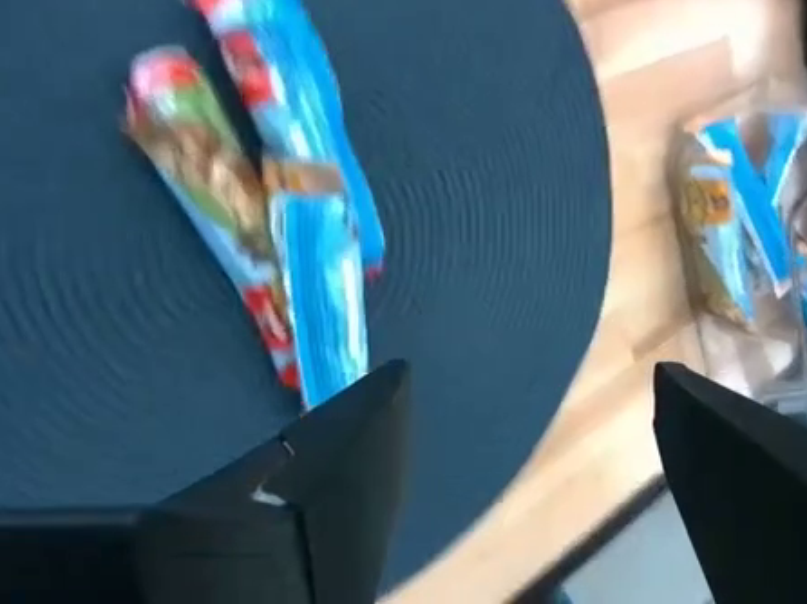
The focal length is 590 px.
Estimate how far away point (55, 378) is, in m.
0.212
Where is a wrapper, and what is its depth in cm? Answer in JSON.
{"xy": [178, 127], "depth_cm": 20.2}
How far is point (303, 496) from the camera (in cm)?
5.9
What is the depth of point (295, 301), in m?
0.222
